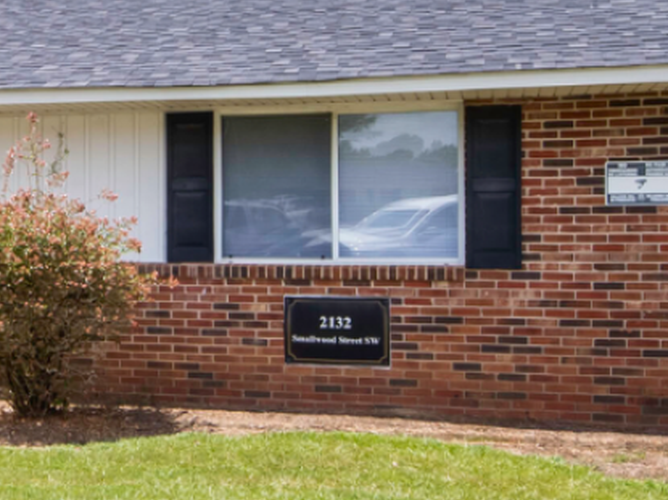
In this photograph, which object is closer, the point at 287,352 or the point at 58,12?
the point at 287,352

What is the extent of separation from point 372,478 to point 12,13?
7.26 metres

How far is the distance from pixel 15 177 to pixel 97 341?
6.03 ft

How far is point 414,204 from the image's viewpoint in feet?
33.7

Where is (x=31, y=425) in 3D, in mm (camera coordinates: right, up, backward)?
(-1975, -1188, -8986)

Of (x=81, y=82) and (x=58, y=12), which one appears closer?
(x=81, y=82)

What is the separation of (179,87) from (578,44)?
269cm

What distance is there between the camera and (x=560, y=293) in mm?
10123

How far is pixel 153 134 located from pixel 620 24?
338 centimetres

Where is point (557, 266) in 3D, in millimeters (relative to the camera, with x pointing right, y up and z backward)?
(1402, -91, -10121)

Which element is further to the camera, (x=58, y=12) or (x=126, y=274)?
(x=58, y=12)

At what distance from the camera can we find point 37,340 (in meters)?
8.74

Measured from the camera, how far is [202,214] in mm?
10239

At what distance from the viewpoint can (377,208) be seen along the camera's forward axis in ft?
33.7

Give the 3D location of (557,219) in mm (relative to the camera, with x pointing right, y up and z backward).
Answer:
(1406, 224, -10101)

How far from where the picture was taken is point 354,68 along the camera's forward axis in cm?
993

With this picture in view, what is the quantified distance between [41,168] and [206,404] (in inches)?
85.4

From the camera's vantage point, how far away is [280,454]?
8.21 meters

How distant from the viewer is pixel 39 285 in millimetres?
8595

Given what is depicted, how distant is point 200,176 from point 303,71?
107 cm

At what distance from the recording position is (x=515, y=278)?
1013 cm
